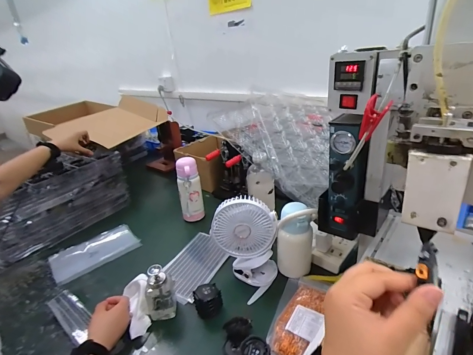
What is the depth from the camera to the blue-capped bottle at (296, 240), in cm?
67.3
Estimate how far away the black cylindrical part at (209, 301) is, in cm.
60.9
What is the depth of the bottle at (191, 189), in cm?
91.6
